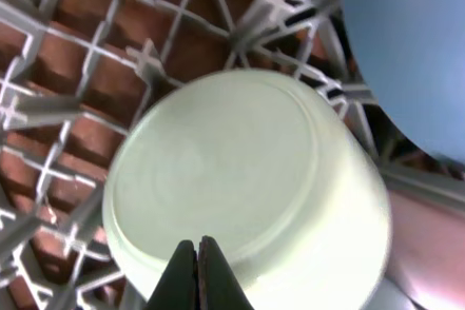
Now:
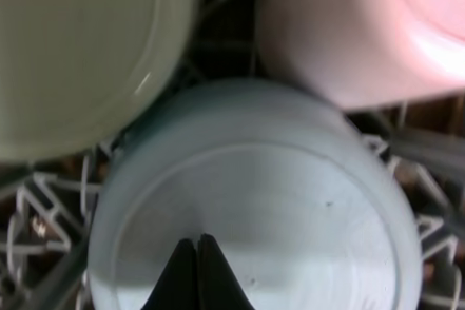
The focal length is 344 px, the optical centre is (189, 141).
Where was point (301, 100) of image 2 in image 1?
[408, 309]
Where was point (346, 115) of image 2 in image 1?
[397, 284]
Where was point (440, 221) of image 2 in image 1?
out of view
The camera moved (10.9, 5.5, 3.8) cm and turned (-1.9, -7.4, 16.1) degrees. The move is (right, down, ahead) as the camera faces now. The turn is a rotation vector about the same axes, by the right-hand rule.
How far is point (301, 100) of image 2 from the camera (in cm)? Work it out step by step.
In image 1: (408, 309)
Lens distortion: small
With the camera's turn undone = (408, 309) rotated by (1.9, 7.4, -16.1) degrees = (514, 233)
Disparity in x = 514 - 301 = 213 px
Pixels from centre = 514 - 189 = 325 px
Depth = (focal length · move right - pixels from centre · move ahead) / disparity = (344 · 10.9 - 325 · 3.8) / 213 = (3749.6 - 1235) / 213 = 2514.6 / 213 = 11.8 cm
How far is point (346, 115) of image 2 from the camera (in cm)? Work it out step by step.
In image 1: (397, 284)
Lens distortion: small
With the camera's turn undone = (397, 284) rotated by (1.9, 7.4, -16.1) degrees = (494, 209)
Disparity in x = 494 - 346 = 148 px
Pixels from centre = 494 - 189 = 305 px
Depth = (focal length · move right - pixels from centre · move ahead) / disparity = (344 · 10.9 - 305 · 3.8) / 148 = (3749.6 - 1159) / 148 = 2590.6 / 148 = 17.5 cm
